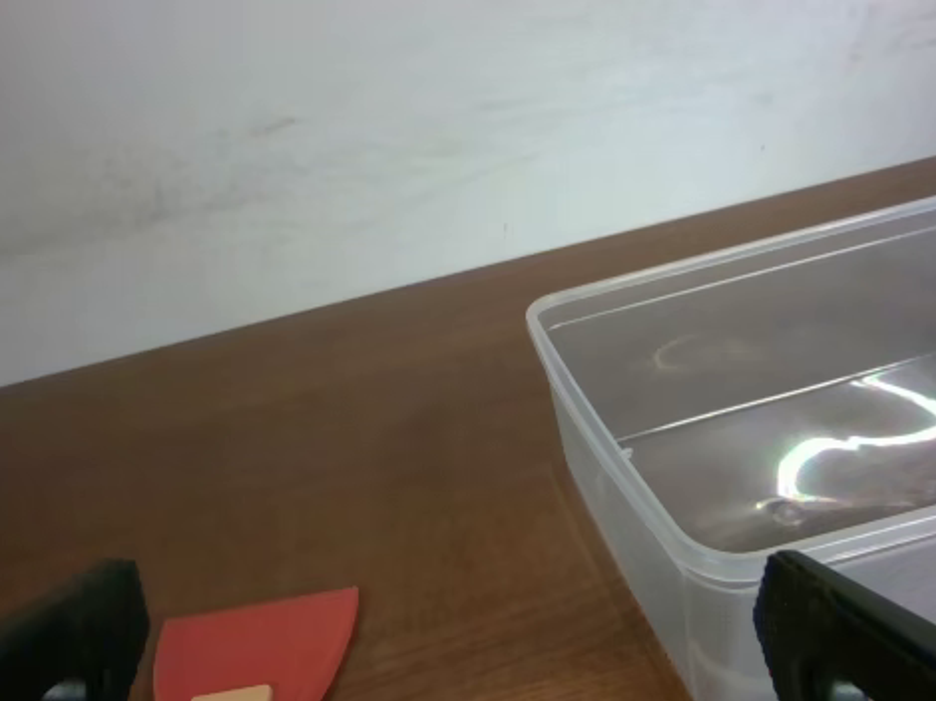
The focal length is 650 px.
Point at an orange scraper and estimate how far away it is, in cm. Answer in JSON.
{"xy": [275, 644], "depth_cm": 29.1}
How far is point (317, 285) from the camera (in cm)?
61.2
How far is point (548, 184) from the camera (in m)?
0.609
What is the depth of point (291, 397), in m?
0.487
